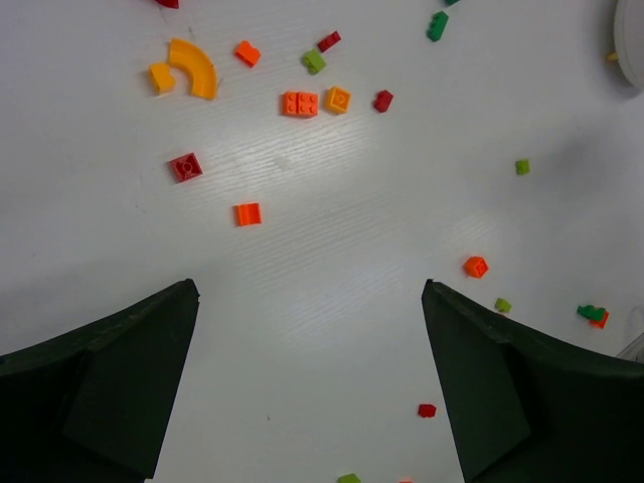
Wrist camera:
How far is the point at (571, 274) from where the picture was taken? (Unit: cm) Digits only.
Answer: 48.6
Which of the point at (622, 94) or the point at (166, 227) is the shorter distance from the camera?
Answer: point at (166, 227)
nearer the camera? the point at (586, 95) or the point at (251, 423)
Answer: point at (251, 423)
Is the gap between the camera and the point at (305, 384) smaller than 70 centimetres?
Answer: yes
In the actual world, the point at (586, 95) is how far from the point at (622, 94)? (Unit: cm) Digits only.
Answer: 7.7
